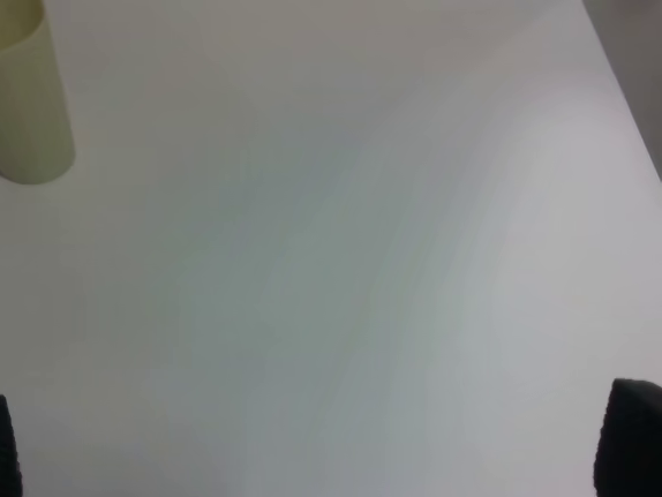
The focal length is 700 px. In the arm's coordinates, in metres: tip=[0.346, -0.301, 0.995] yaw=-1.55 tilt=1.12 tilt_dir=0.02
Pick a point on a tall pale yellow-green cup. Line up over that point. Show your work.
Tall pale yellow-green cup: at (5, 98)
Spot straight below the gripper: below the picture
Offset right in the picture ≈ -0.156 m
Offset up in the picture ≈ 0.284 m
Picture right, in the arm's axes = (cos(yaw), sin(yaw)) = (cos(-1.55), sin(-1.55)) = (0.021, -1.000)
Picture up, in the arm's axes = (-sin(yaw), cos(yaw)) = (1.000, 0.021)
Move = offset right × picture right + offset up × picture up = -0.156 × (0.021, -1.000) + 0.284 × (1.000, 0.021) = (0.281, 0.162) m
New position = tip + move = (0.346, -0.301) + (0.281, 0.162) = (0.627, -0.139) m
Length of the move = √(0.281² + 0.162²) = 0.324 m
Lined up before moving (within 0.02 m)? 0.324 ≥ 0.02, so no
